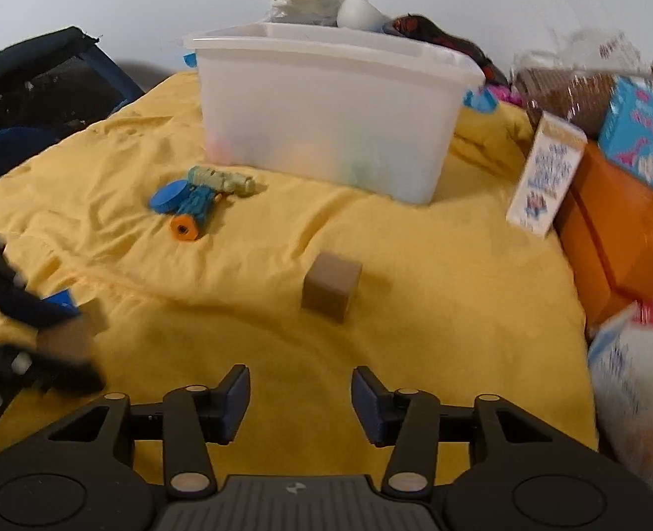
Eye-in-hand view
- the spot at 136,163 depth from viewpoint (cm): 33
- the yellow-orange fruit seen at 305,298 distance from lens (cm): Can't see any yellow-orange fruit.
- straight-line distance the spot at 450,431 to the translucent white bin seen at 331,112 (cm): 27
